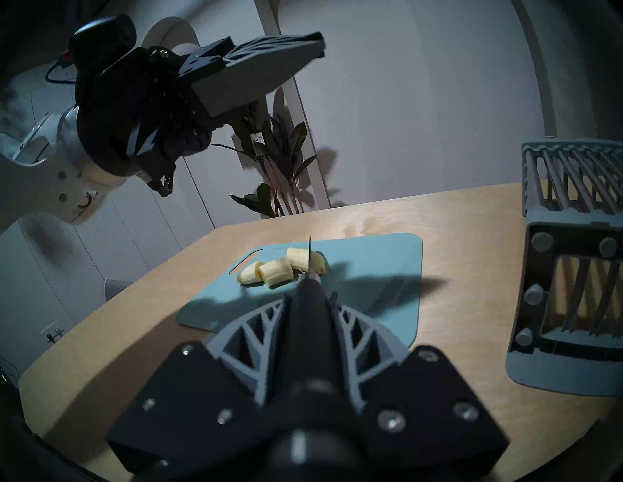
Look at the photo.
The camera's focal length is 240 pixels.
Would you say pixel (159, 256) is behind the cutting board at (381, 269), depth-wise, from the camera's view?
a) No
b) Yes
b
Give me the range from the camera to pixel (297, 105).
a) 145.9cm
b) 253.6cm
a
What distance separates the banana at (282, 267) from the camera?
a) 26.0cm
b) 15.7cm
a
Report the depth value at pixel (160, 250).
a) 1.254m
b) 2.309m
b
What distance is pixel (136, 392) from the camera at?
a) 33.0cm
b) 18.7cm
b
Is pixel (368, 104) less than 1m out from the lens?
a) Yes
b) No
b
